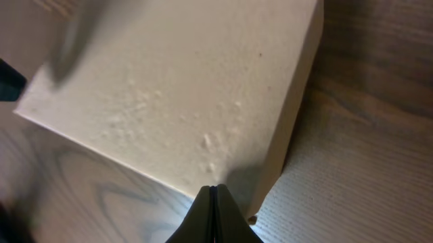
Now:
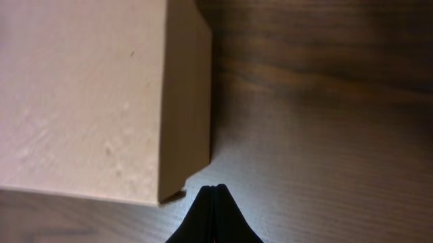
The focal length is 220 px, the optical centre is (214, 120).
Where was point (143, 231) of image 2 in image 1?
hidden
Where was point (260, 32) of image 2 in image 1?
[372, 58]
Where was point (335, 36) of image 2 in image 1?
out of view
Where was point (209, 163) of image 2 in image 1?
[280, 175]
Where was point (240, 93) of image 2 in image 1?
[331, 116]
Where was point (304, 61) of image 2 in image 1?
[416, 101]
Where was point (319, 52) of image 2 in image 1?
out of view
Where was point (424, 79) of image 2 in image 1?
out of view
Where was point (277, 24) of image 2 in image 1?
[394, 54]
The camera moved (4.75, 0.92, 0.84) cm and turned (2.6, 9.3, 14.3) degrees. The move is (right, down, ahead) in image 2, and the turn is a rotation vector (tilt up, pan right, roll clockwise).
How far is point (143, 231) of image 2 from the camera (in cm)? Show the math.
In image 1: hidden, so can't triangulate
Depth ≈ 23.2 cm
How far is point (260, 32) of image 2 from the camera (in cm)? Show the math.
In image 1: (372, 58)
Lens distortion: small
With the camera's turn undone = (372, 58) rotated by (-2.6, -9.3, -14.3) degrees = (305, 44)
Disparity in x = 305 − 260 = 45 px
Pixels from centre = 305 − 214 = 91 px
Depth = (focal length × move right − pixels from centre × move ahead) ÷ disparity = (220 × 4.75 − 91 × 0.84) ÷ 45 = (1045 − 76.44) ÷ 45 = 968.56 ÷ 45 = 21.5 cm
